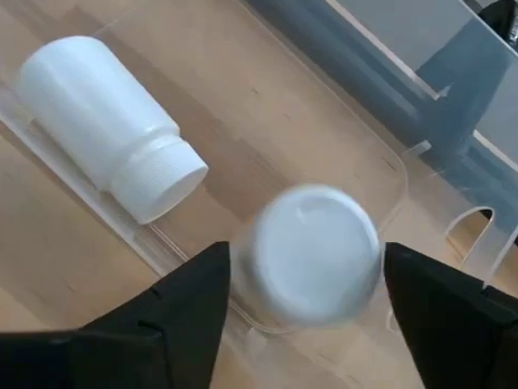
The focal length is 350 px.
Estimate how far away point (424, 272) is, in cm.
8.2
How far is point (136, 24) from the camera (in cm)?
17.9
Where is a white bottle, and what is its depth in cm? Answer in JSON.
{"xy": [98, 112], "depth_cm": 12.2}
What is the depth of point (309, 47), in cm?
19.6
